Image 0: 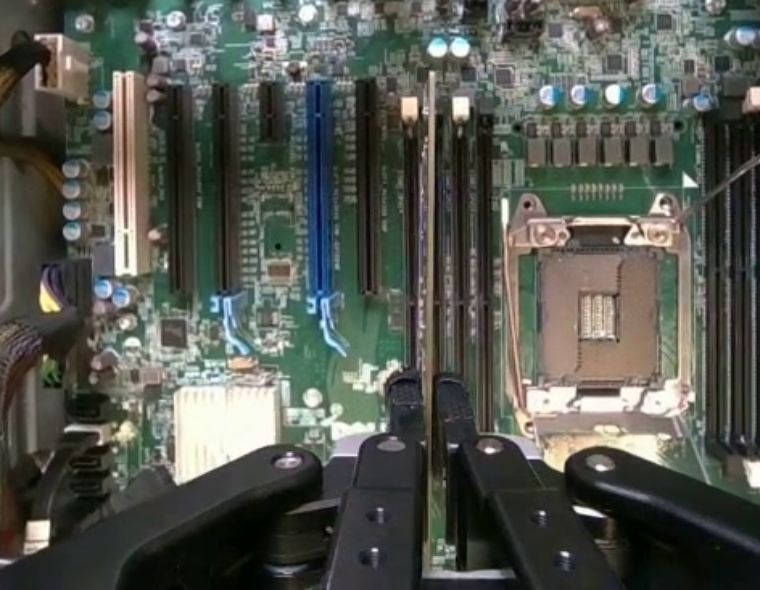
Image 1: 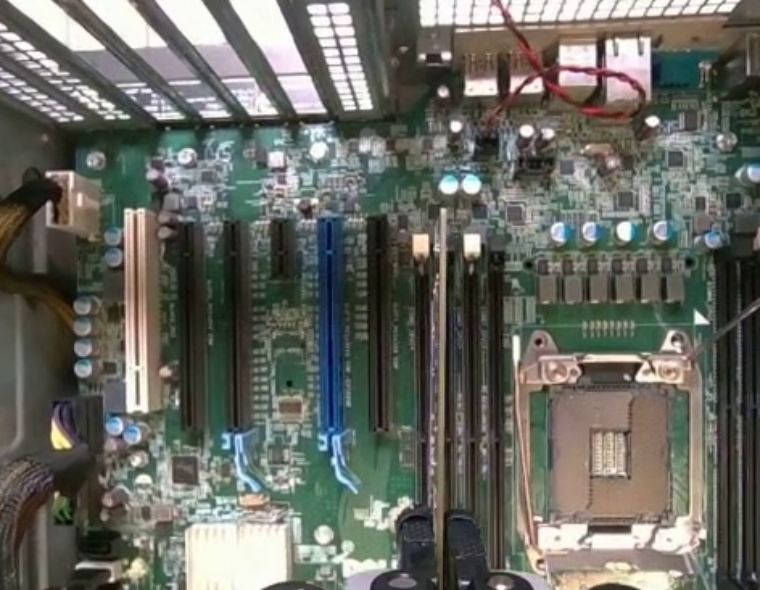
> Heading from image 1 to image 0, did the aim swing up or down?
down
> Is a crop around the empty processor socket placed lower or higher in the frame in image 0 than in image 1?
higher
